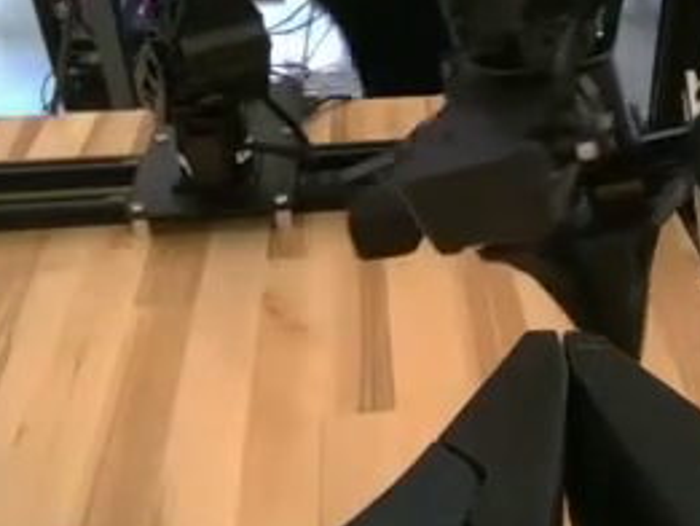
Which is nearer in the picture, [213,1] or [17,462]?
[17,462]

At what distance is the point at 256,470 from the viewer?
520mm

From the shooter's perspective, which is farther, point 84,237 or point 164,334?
point 84,237

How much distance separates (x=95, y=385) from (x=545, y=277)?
0.354 metres

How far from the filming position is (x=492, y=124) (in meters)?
0.294

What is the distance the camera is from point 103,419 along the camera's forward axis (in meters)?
0.565

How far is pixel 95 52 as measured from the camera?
2675 millimetres

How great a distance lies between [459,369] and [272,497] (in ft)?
0.481

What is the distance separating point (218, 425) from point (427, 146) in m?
0.306

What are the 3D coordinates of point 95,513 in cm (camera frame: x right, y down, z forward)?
(-13.6, 13.7, 50.8)

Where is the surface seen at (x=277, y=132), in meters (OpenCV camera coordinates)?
(-0.059, -0.111, 0.755)

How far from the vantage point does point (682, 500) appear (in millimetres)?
62

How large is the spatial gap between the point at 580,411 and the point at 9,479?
510mm

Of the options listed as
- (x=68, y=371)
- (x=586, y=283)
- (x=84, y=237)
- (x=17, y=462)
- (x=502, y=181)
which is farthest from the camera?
(x=84, y=237)

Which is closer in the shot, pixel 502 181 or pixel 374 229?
pixel 502 181

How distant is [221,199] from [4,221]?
17.8 centimetres

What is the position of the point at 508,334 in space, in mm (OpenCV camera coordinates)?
(110, 49, 593)

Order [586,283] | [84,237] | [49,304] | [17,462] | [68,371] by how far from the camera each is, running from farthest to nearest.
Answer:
1. [84,237]
2. [49,304]
3. [68,371]
4. [17,462]
5. [586,283]

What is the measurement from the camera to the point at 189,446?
0.541m

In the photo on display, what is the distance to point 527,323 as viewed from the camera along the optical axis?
1.963ft

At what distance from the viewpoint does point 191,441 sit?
0.543 metres

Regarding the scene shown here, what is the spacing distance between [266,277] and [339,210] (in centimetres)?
10.0

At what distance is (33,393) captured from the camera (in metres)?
0.592
